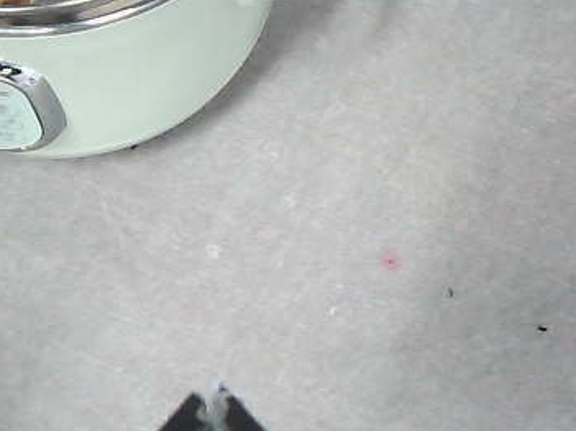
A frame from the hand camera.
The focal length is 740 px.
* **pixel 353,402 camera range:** 39.2 cm
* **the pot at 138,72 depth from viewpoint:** 33.3 cm
